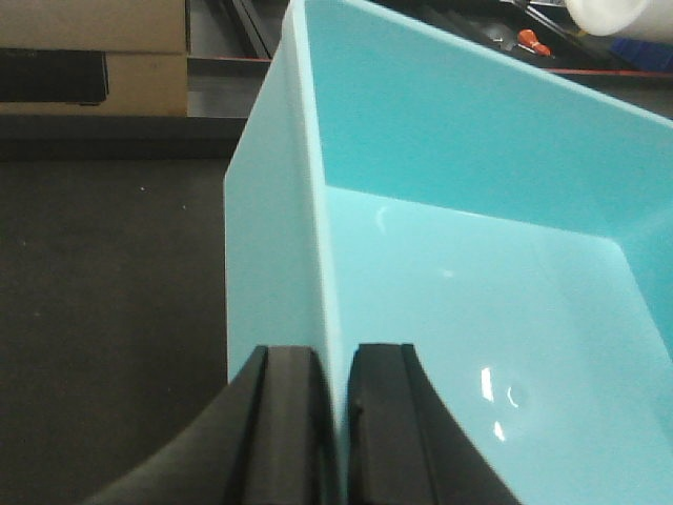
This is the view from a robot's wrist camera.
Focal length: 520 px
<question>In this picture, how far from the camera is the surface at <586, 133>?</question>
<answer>27.9 cm</answer>
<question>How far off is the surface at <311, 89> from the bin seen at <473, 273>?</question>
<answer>16.9 cm</answer>
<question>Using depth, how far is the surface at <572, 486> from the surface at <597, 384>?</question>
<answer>6.1 cm</answer>
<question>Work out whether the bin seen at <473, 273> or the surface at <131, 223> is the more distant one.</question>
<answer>The surface at <131, 223></answer>
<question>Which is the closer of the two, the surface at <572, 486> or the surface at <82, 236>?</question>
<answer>The surface at <572, 486></answer>
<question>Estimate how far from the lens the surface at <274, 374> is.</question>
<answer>10.0 cm</answer>
